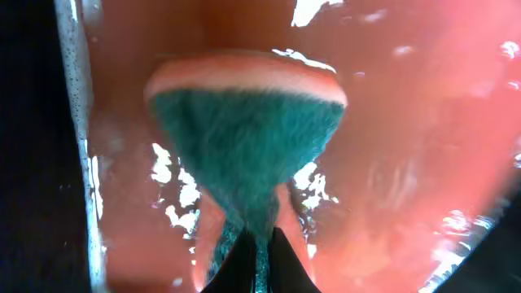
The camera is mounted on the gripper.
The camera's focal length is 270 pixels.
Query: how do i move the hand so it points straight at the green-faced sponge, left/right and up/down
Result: 0.005m to the left and 0.036m up
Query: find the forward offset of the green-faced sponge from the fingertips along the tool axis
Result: 0.009m
